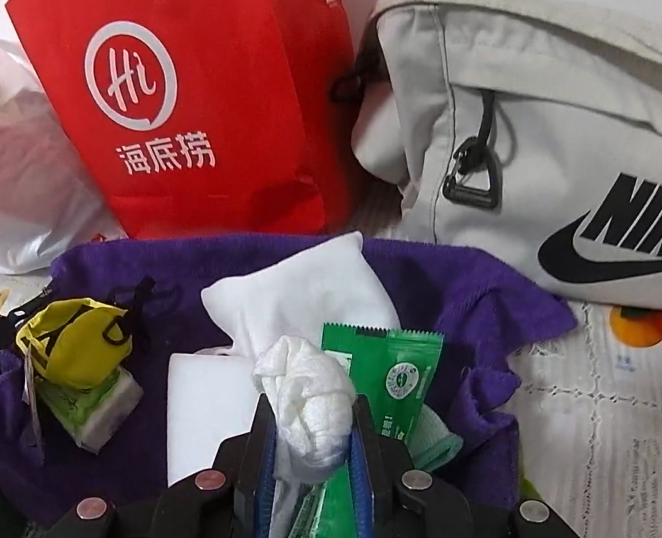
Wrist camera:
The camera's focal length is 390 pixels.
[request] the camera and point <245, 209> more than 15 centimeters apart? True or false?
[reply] true
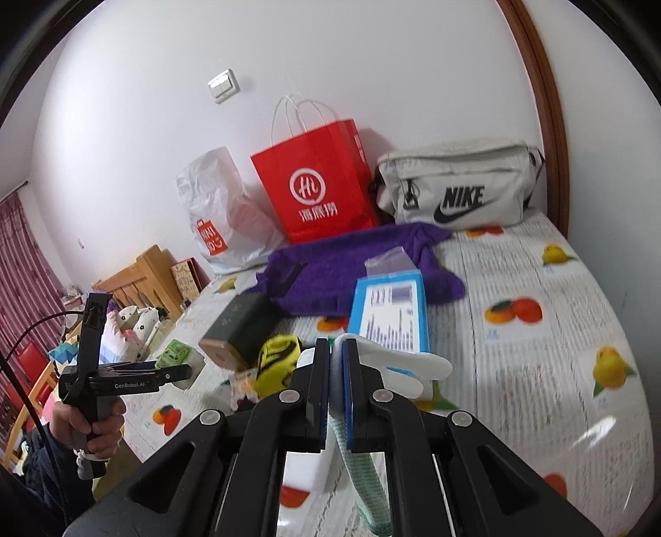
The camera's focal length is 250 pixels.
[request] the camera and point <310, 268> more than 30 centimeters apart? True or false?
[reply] true
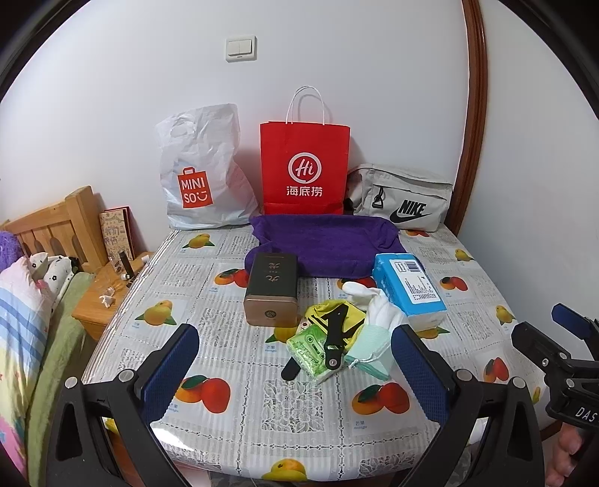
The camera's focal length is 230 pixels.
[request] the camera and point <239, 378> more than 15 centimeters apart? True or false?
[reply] true
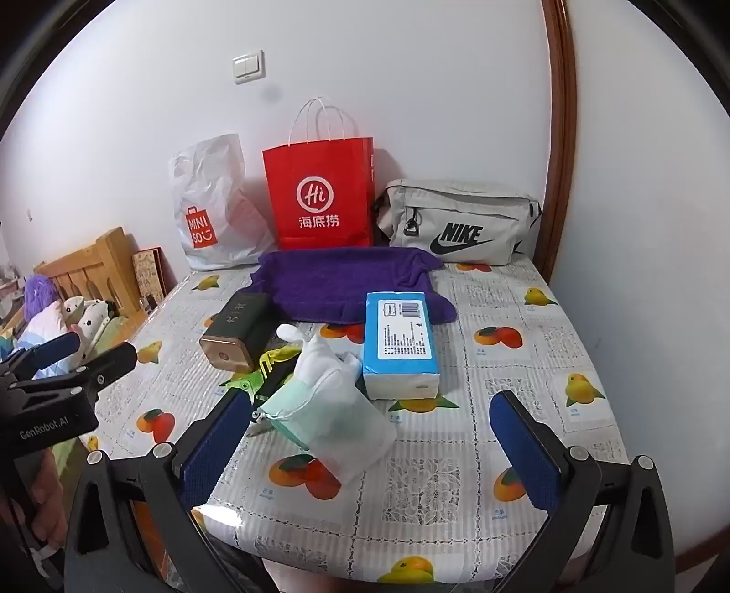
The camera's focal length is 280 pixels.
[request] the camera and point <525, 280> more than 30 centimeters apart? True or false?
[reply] true
